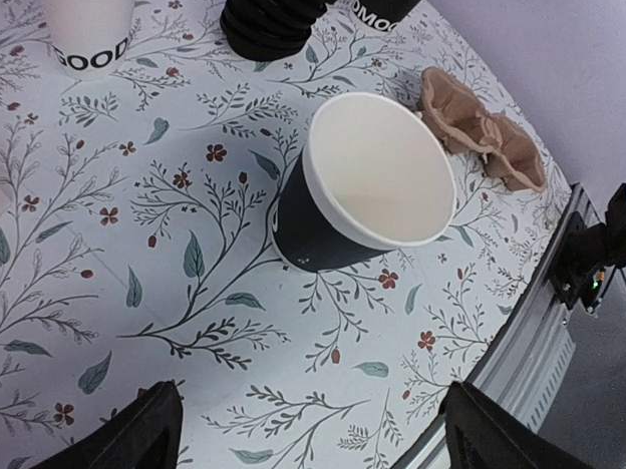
Question: Give an estimate of the distance between the surface at [473, 417] and the surface at [410, 290]. Use centimeters. Just the number.
Answer: 20.6

Question: Quick one: depth of the surface at [473, 417]? Use centimeters. Just the number.
Answer: 7.4

Question: How much is the distance from the surface at [230, 94] to the surface at [264, 249]? Use centimeters. Just the number.
Answer: 14.1

Question: Which one is more in the foreground, the surface at [230, 94] or the surface at [237, 319]?
Answer: surface at [237, 319]

Question: Q: distance between the surface at [169, 108] and the surface at [237, 319]? Use centimeters. Just the number.
Answer: 17.3

